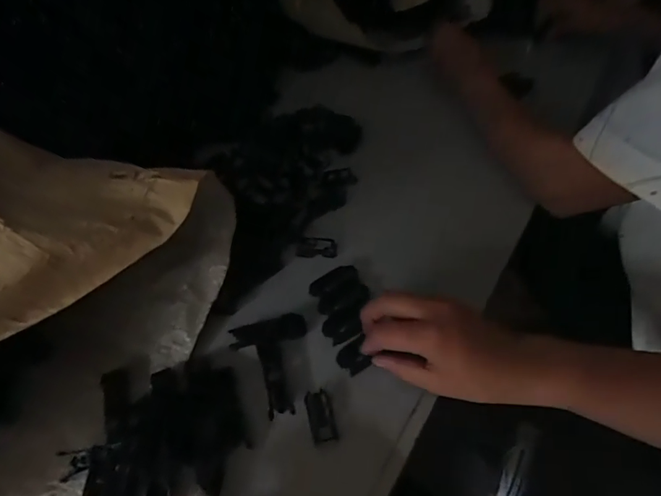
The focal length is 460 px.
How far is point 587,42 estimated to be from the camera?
2.231 ft

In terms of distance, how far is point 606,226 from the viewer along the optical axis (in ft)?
1.668

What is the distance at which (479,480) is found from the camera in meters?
0.432

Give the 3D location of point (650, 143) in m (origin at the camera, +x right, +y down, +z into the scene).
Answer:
(0.253, -0.082, 0.372)

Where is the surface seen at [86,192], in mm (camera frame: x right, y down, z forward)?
(-167, -38, 311)

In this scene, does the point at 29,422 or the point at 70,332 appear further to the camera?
the point at 70,332

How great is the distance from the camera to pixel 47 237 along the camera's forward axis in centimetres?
26.4

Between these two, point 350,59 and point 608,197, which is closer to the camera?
point 608,197

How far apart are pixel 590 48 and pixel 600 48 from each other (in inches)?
0.48

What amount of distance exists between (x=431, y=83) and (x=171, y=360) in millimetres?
668

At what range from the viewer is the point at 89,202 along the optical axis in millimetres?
303

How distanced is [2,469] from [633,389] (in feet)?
1.499

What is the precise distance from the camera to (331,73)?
0.789 m

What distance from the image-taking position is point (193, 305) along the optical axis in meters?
0.407

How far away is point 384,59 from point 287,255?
45.8 centimetres

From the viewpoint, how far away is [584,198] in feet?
1.513

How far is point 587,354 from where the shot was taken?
1.131ft

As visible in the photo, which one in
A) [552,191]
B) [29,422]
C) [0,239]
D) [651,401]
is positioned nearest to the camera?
[0,239]

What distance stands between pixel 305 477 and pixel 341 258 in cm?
20.6

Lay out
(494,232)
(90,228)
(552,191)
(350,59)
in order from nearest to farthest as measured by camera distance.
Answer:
1. (90,228)
2. (552,191)
3. (494,232)
4. (350,59)

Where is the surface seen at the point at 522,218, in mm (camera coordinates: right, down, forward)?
(236, -37, 574)

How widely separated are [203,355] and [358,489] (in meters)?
0.165

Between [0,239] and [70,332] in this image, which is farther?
[70,332]
